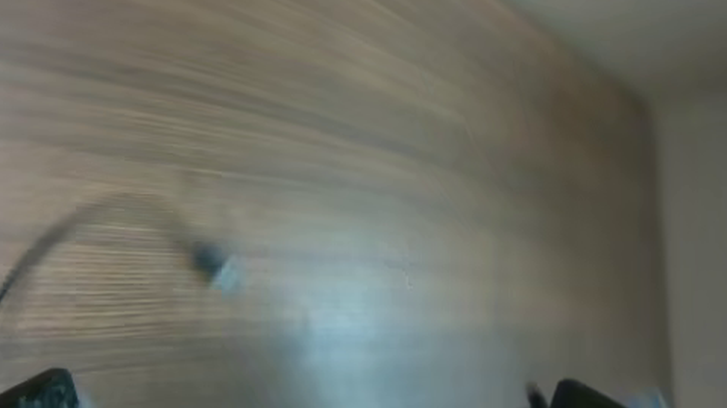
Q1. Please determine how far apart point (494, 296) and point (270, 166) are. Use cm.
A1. 29.9 cm

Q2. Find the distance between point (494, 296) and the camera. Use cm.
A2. Its depth is about 52.8 cm.

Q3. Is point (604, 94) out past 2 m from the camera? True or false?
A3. False.

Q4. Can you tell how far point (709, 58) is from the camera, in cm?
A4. It's 79.8 cm away.

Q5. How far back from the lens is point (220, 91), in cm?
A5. The depth is 32.4 cm.

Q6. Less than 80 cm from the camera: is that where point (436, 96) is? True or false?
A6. True.

